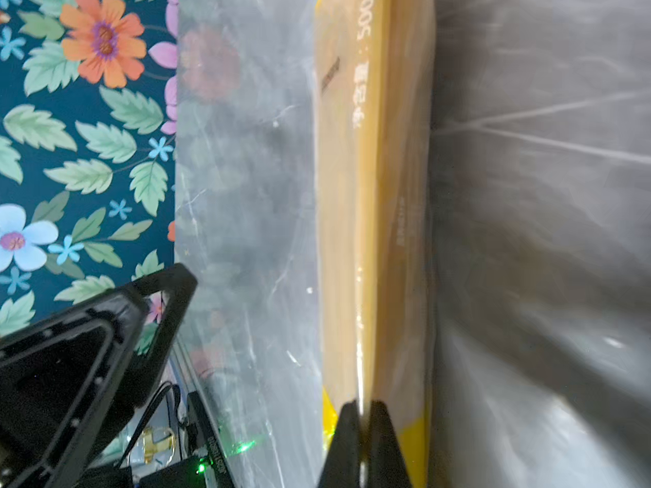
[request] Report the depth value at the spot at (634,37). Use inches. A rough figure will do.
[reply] Approx. 3 inches.
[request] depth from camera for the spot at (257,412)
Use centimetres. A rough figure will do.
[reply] Approx. 29 centimetres.
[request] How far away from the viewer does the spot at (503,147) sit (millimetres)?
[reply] Approx. 100 millimetres.
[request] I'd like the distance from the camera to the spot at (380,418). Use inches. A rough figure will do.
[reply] Approx. 3 inches.
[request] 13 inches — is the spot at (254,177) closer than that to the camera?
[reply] Yes.
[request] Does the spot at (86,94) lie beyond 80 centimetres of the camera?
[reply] No.
